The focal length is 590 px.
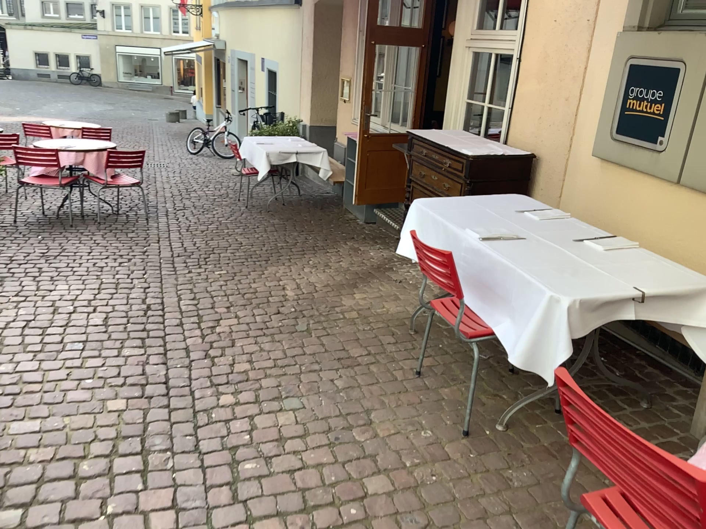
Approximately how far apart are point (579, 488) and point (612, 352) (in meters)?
1.15

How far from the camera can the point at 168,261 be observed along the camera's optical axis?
4.70 meters

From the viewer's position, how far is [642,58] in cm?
312

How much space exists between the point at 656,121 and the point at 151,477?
2898 mm

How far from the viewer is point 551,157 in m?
4.03

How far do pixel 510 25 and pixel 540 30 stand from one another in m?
0.50

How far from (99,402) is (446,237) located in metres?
1.75

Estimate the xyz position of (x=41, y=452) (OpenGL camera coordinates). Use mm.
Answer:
(-1143, -700, -2207)

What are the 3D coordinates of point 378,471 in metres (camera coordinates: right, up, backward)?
(0.11, -0.76, -2.16)

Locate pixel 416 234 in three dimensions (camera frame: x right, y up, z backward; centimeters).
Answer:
(37, 16, -314)

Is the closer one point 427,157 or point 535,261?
point 535,261

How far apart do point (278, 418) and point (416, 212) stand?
1.41 meters

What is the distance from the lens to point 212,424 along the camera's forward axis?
2.45 meters

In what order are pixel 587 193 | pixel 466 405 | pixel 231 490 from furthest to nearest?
1. pixel 587 193
2. pixel 466 405
3. pixel 231 490

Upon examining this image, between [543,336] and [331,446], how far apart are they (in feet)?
2.99

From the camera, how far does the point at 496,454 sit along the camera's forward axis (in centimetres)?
227

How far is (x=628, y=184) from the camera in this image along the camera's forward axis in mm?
3289

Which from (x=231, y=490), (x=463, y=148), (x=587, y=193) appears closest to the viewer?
(x=231, y=490)

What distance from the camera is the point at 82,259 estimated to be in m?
4.70

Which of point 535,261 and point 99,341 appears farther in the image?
point 99,341

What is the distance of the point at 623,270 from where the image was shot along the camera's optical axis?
7.77ft

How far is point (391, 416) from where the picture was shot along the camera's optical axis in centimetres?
253
